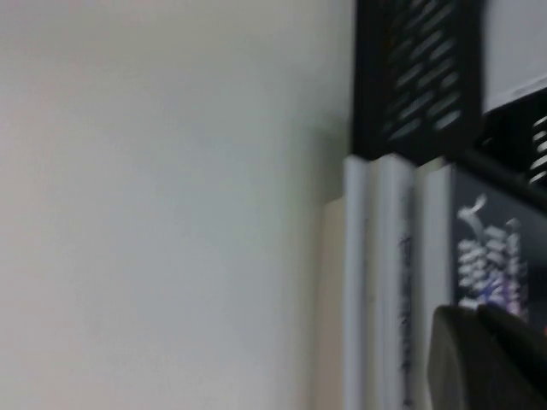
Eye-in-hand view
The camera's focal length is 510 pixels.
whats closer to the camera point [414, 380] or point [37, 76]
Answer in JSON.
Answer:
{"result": "point [37, 76]"}
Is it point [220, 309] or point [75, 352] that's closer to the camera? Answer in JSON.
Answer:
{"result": "point [75, 352]"}
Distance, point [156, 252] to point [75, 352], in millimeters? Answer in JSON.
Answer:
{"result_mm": 65}
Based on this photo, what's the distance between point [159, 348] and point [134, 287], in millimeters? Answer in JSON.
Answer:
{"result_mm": 34}
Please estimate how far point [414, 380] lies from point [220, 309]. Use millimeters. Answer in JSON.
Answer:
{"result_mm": 118}
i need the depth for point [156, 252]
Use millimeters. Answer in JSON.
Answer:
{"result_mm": 281}
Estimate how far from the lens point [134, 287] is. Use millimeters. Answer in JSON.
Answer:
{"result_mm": 267}
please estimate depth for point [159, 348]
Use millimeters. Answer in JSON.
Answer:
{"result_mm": 269}
